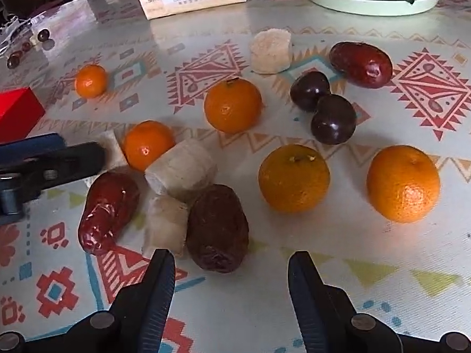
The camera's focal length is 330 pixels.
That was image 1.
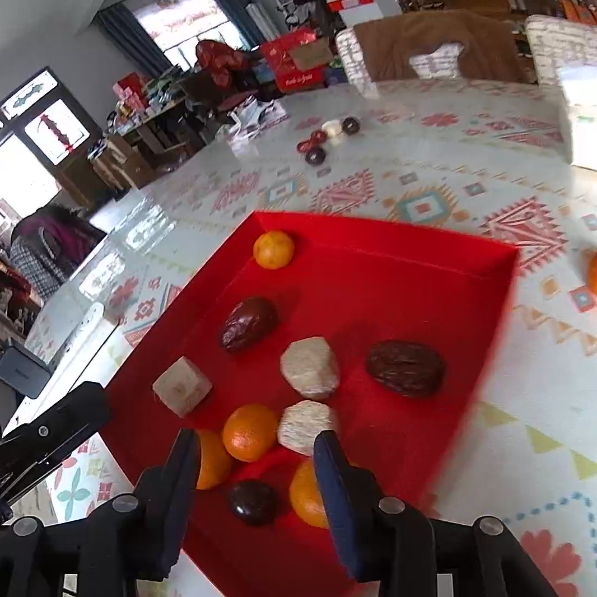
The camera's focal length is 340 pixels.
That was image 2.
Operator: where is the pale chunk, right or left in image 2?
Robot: left
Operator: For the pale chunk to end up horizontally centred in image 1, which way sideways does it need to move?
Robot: right
